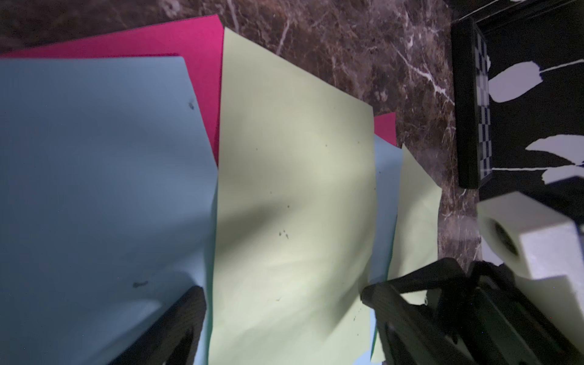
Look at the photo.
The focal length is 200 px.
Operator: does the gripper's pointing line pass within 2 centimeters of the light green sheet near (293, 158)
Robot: no
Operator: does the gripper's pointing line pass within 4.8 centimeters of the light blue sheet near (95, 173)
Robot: no
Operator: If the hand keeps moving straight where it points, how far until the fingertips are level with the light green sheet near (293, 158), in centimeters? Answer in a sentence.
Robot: The fingertips would draw even with the light green sheet near (293, 158) after a forward move of 5.9 centimeters.
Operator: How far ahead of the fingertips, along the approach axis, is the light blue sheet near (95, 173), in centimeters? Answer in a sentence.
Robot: In the gripper's forward direction, the gap from the tips to the light blue sheet near (95, 173) measures 0.6 centimeters.
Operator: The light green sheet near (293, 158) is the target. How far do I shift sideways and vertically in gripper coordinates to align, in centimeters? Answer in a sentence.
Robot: The in-plane displacement from the gripper axis to the light green sheet near (293, 158) amounts to 0.4 centimeters to the right and 3.9 centimeters up.
